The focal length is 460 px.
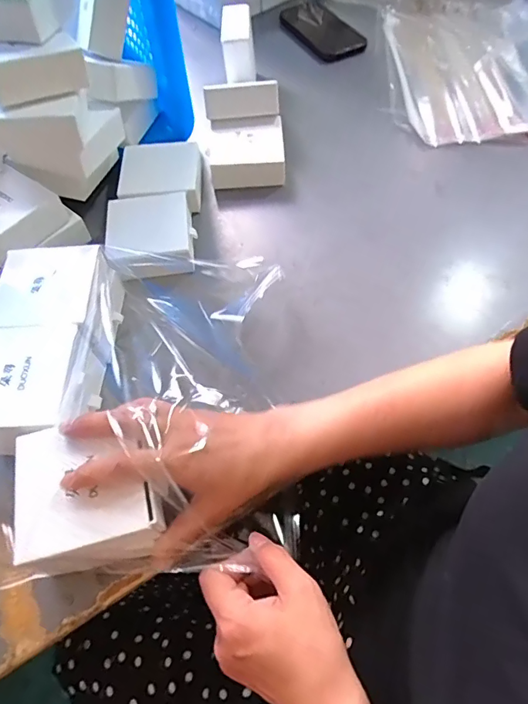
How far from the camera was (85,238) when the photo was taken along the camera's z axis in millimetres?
539

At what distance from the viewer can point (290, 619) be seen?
28.1 cm

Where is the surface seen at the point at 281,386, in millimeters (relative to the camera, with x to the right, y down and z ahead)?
(17, 33, 429)

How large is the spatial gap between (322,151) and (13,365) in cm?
47.4

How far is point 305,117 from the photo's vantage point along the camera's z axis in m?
0.64

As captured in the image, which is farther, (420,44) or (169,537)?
(420,44)

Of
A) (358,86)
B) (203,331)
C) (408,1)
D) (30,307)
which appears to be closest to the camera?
(30,307)

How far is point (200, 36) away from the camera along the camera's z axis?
798 mm

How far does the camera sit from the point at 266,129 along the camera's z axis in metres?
0.59

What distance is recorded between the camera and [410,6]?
0.80m

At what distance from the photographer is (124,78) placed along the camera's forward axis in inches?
20.11

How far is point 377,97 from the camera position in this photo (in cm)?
66.4

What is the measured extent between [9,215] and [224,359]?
0.881 ft

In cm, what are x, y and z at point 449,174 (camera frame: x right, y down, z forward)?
(23.3, -22.3, 57.6)

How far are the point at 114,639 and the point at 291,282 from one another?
1.366ft

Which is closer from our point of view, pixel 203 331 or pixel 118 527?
pixel 118 527

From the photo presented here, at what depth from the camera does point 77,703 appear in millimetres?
478

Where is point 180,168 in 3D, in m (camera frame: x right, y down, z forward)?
(-0.102, -0.227, 0.565)

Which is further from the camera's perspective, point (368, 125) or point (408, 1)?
point (408, 1)

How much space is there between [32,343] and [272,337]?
8.39 inches

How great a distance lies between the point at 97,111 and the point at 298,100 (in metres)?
0.30

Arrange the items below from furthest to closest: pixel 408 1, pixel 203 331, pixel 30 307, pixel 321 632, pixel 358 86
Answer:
pixel 408 1, pixel 358 86, pixel 203 331, pixel 30 307, pixel 321 632

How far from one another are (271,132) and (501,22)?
46.0cm
